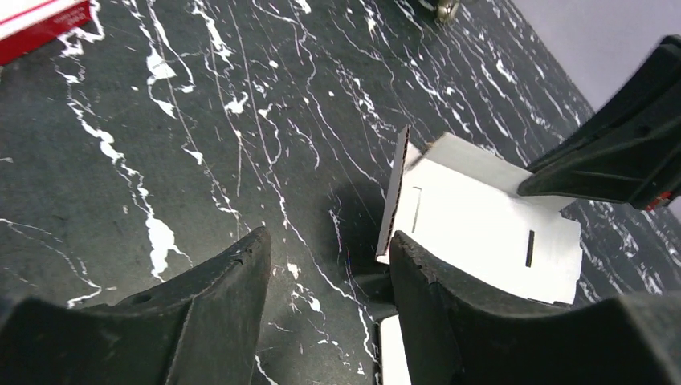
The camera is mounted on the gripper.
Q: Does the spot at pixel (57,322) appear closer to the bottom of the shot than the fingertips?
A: Yes.
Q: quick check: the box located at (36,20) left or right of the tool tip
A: Left.
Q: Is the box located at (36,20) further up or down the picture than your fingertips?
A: Up.
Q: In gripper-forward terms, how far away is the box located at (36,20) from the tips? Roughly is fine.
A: Approx. 9 cm.
